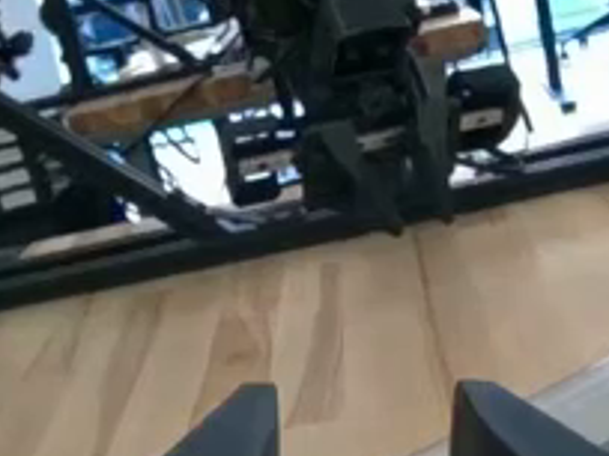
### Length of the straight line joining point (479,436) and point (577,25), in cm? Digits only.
452.7

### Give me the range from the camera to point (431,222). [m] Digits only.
0.757

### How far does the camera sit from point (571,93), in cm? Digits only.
392.4

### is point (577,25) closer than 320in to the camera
yes

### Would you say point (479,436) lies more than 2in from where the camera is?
yes

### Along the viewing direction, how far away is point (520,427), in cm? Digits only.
9.1

